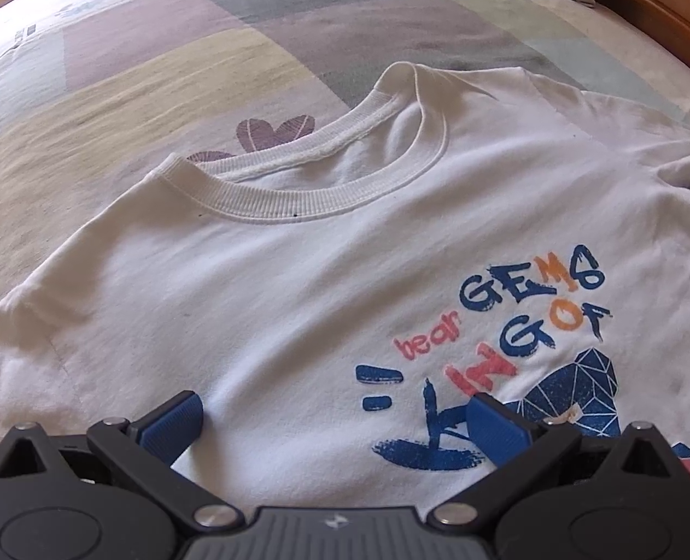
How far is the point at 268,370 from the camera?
14.9 cm

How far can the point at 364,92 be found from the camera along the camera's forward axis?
0.828 ft

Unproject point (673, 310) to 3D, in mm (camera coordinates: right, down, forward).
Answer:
(185, 14, 173)

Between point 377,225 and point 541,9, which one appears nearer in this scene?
point 377,225

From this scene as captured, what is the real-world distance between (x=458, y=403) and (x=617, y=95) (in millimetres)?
367

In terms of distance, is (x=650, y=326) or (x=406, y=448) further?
(x=650, y=326)

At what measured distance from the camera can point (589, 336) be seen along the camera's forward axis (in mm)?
162

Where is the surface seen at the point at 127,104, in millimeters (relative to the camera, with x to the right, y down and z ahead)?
(-155, -129, 245)

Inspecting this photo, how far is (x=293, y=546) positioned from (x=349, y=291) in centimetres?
12.3

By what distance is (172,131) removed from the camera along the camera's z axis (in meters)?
0.229

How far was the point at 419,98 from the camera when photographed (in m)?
0.237

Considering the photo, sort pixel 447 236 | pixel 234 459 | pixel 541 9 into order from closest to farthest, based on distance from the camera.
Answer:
pixel 234 459 < pixel 447 236 < pixel 541 9

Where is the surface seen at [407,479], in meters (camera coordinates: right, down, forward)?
(0.022, 0.070, 0.130)

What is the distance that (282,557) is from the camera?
4.9cm

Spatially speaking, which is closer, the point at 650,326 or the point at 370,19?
the point at 650,326

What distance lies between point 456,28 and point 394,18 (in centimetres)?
6.2

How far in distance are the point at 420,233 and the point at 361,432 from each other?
95mm

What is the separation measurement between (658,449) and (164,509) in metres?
0.108

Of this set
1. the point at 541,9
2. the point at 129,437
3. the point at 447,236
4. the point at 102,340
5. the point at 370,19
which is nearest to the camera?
the point at 129,437

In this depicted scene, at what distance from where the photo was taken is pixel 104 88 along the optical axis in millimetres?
257

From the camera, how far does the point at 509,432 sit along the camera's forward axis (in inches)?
4.18

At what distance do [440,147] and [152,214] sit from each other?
0.160m

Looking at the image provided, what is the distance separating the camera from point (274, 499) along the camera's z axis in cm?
12.3
